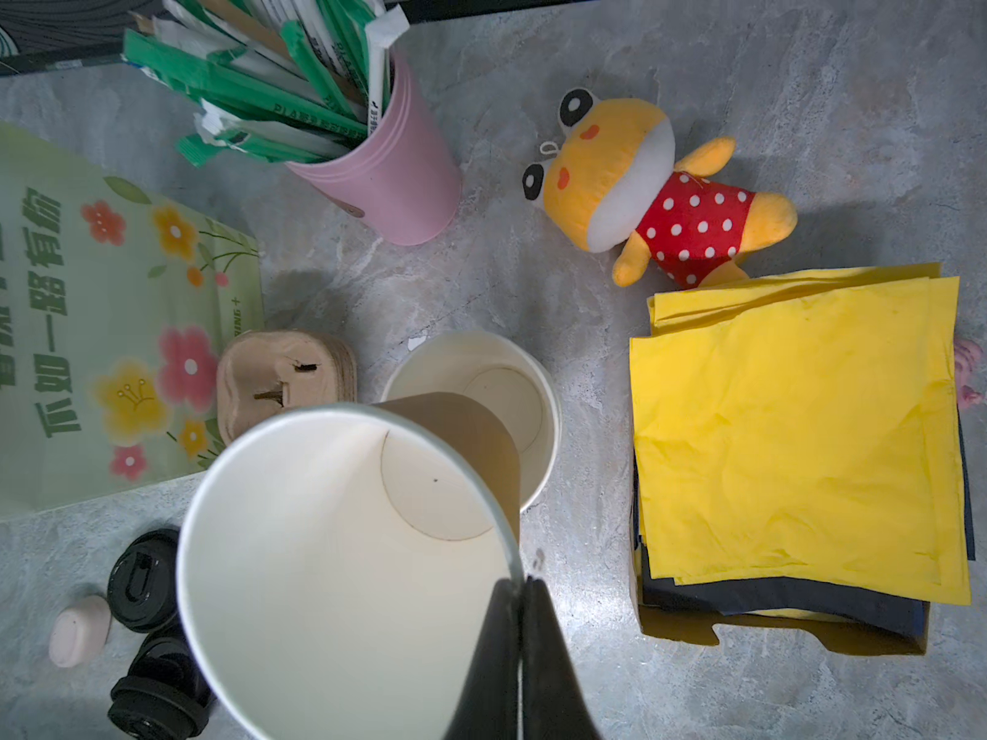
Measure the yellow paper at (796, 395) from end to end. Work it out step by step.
Real size ≈ 22.1 cm
Endpoints: (792, 276), (803, 577)
Apparent size = √((803 - 792)² + (577 - 276)²) = 301 px
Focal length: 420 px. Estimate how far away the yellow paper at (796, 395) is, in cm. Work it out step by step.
Depth = focal length · real size / apparent size = 420 · 22.1 / 301 = 30.8 cm
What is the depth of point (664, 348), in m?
0.296
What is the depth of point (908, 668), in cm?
35.6
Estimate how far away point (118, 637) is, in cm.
43.7
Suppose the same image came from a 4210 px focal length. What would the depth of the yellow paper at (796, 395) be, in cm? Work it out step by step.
Depth = focal length · real size / apparent size = 4210 · 22.1 / 301 = 309.1 cm
